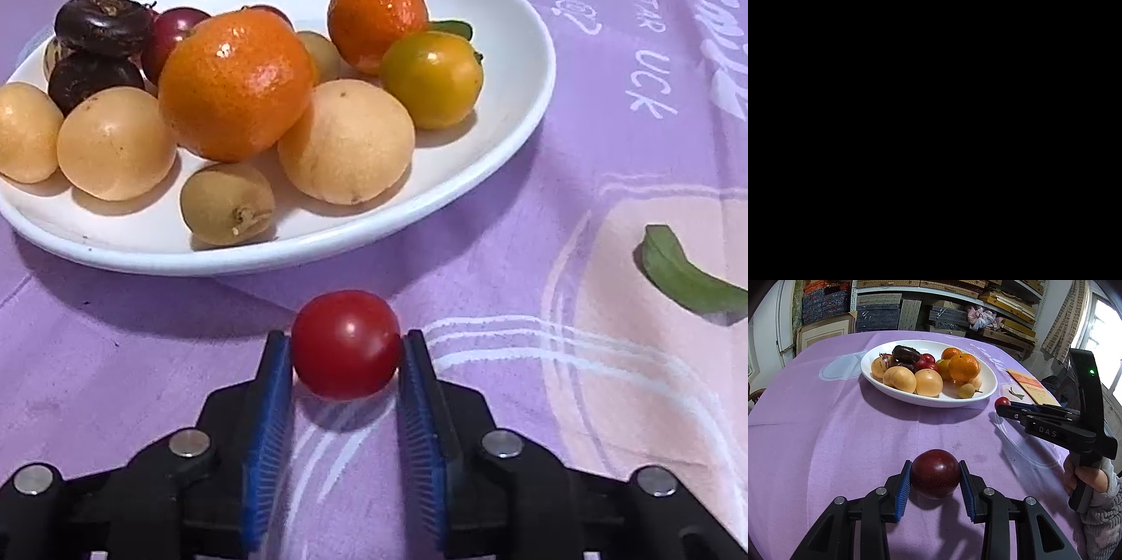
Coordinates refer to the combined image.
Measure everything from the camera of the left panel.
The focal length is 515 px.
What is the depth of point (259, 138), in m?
0.146
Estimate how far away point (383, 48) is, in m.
0.201
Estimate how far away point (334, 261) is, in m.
0.169
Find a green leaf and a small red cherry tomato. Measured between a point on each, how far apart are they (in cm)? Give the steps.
Green leaf: at (689, 285), depth ~ 14.2 cm
Small red cherry tomato: at (346, 342), depth ~ 11.6 cm
Difference across the image ~ 11.5 cm
Depth difference = 14.2 - 11.6 = 2.6 cm
Straight-line distance = sqrt(difference across the image**2 + depth difference**2) = sqrt(11.5**2 + 2.6**2) = 11.8 cm
